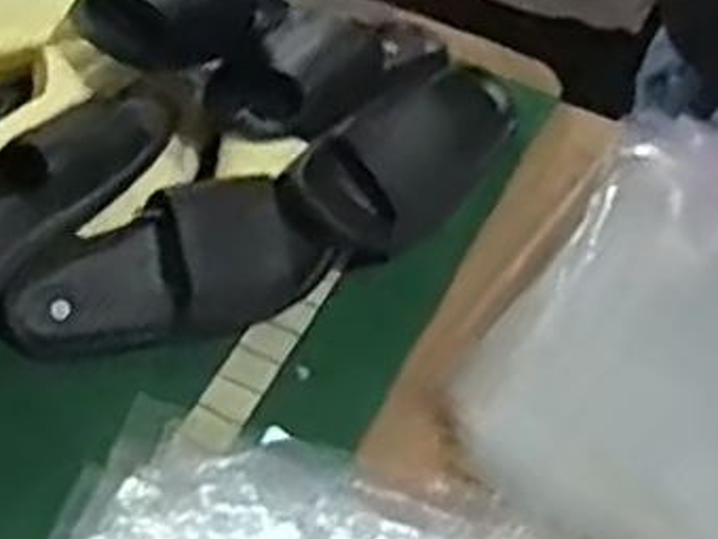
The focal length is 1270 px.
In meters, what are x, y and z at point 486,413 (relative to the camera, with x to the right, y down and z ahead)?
(0.088, 0.101, 0.899)

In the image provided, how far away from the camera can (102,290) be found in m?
0.914

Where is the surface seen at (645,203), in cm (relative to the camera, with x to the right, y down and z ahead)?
(21.9, -5.1, 100.1)

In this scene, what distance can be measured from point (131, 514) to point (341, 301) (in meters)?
0.255

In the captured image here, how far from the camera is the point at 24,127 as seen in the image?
3.148 ft

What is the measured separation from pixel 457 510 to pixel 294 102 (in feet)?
1.111

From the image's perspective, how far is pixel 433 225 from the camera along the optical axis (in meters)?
1.005

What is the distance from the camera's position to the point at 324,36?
39.83 inches

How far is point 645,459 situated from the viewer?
0.885 m

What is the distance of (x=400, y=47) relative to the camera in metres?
1.120

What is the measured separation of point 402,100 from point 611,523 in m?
0.369

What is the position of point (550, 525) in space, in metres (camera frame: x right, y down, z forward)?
(0.125, 0.170, 0.859)

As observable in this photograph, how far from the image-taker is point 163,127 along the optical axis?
95.4 cm

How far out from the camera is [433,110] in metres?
1.034

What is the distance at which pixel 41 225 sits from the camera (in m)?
0.917

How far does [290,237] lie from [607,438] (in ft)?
0.861
